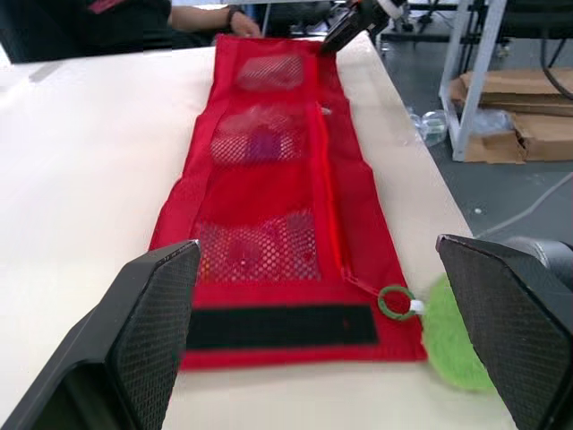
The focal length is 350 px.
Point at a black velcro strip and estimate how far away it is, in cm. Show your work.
Pixel: (307, 326)
Edges: (281, 308), (282, 347)
Size in the image = √((282 - 281)² + (347 - 308)²) = 39 px
Real size ≈ 2.3 cm
Distance from the camera = focal length · real size / size in the image = 350 · 2.3 / 39 = 20.6 cm
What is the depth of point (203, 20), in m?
1.132
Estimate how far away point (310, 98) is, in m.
0.395
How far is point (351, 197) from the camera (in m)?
0.280
